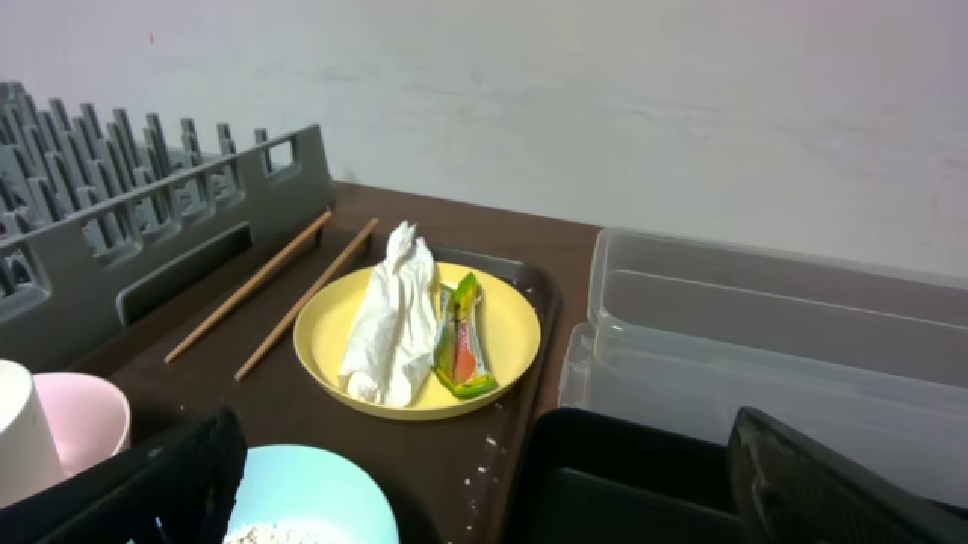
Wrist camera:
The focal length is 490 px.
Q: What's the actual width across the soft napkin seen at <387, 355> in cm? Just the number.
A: 6.0
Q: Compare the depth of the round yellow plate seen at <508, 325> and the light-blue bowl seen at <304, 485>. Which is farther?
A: round yellow plate
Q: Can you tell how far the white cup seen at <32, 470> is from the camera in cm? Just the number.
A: 20.0
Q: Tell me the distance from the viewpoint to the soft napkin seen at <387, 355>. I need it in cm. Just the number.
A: 34.1
